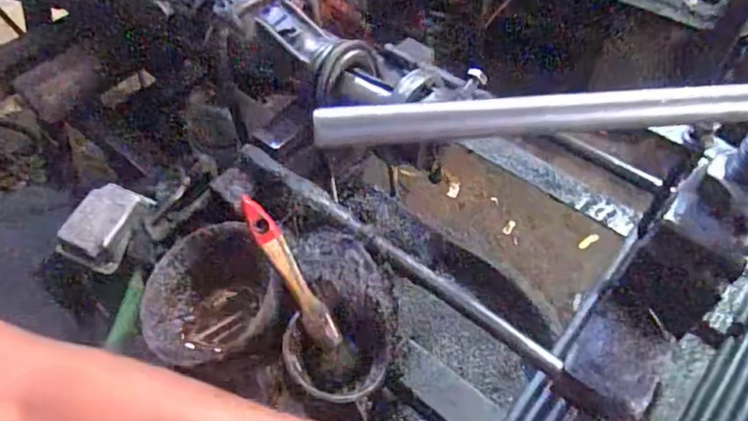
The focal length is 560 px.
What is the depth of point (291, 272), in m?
0.44
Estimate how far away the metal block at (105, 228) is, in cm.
56.2
